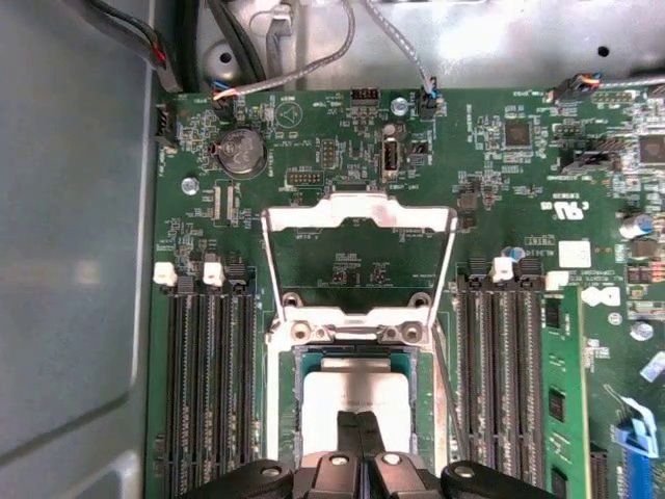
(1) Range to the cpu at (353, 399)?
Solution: around 166 mm
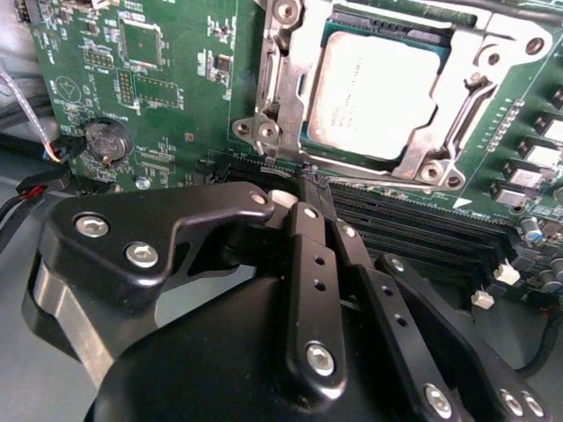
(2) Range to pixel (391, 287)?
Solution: around 98 mm
